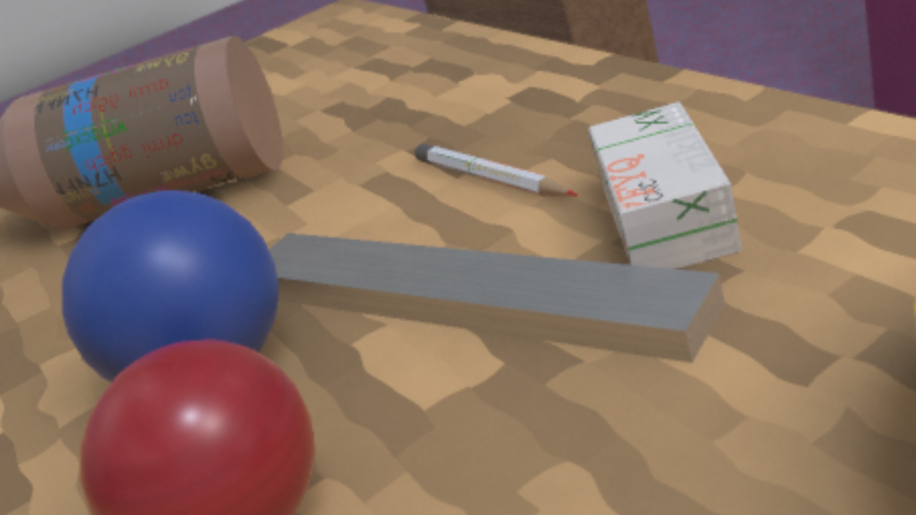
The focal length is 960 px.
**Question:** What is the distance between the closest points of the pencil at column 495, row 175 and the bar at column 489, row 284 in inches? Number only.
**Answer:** 1.9

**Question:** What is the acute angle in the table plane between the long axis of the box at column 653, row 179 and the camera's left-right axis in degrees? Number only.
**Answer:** 88

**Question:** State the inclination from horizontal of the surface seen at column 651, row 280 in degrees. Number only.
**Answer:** 0

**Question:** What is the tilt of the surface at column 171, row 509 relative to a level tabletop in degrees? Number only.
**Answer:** 76

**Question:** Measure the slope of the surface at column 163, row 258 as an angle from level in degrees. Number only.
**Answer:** 47

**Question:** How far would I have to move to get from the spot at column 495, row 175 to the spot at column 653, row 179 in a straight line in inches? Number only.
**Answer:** 3.8

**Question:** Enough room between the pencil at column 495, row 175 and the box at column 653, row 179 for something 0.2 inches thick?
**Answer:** Yes

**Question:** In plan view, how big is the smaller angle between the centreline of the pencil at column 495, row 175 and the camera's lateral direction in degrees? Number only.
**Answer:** 50

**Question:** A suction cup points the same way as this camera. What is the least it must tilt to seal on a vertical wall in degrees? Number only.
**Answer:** 30

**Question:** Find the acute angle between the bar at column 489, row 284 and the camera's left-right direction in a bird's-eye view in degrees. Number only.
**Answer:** 33

